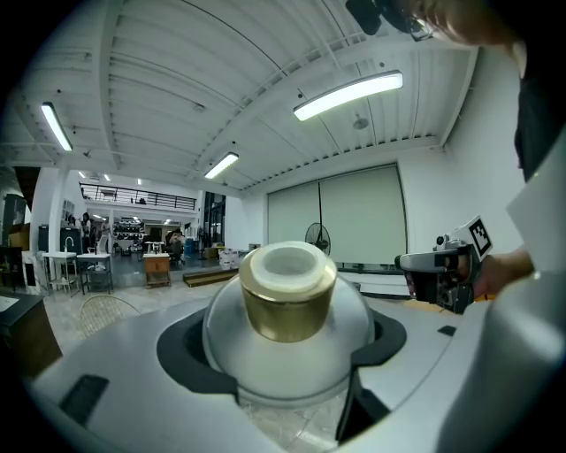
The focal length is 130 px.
The depth of the point at x=196, y=257 is 5.3 m.
The point at x=365, y=200 lies at roughly 2.5 m from the camera.
The range from the camera to the point at x=226, y=157 is 2.0 m.
In this image, the point at x=268, y=193 is behind the point at x=246, y=127 by roughly 2.4 m.
Of the point at x=172, y=160 and the point at x=256, y=133, the one nearer the lens is the point at x=256, y=133.
distance from the point at x=246, y=127 to the point at x=172, y=160 is roughly 2.0 m
The Euclidean distance from the point at x=226, y=157 to the point at x=256, y=133 measures 0.6 m.
